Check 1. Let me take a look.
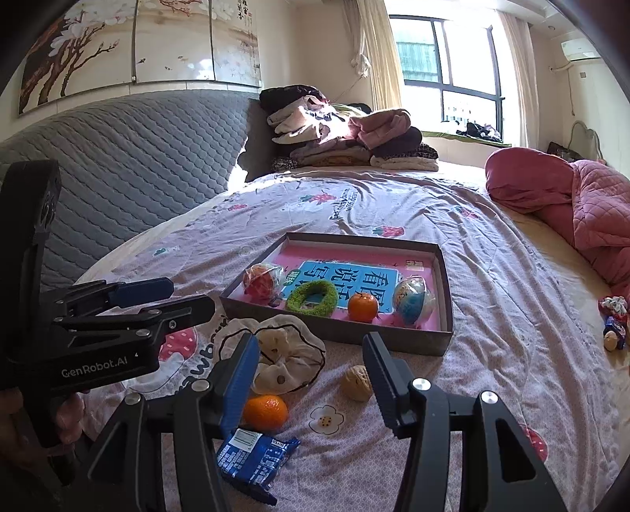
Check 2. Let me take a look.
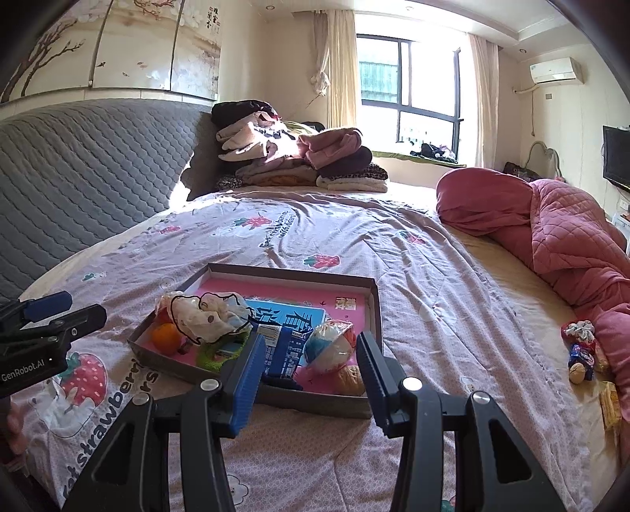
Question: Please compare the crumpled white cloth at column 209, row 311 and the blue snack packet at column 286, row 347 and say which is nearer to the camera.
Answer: The blue snack packet

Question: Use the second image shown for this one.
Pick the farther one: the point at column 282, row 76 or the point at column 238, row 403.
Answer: The point at column 282, row 76

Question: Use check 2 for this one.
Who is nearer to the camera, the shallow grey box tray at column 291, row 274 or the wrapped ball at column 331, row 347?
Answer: The wrapped ball

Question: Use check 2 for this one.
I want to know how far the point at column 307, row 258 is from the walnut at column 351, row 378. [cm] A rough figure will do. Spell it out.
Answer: Thirty-three centimetres

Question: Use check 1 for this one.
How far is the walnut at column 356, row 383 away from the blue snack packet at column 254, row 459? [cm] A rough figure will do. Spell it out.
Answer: Eleven centimetres

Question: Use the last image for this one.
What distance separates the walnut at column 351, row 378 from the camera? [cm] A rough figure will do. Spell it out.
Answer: Twenty-one centimetres

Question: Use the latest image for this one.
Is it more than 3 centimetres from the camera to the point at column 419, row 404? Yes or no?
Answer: Yes

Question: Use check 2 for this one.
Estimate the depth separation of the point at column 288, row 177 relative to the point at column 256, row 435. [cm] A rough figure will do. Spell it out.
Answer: One hundred nine centimetres

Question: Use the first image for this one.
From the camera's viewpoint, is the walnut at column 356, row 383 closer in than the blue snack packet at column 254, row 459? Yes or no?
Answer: No

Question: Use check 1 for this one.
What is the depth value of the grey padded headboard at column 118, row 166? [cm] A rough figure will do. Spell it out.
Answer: Fifty-six centimetres

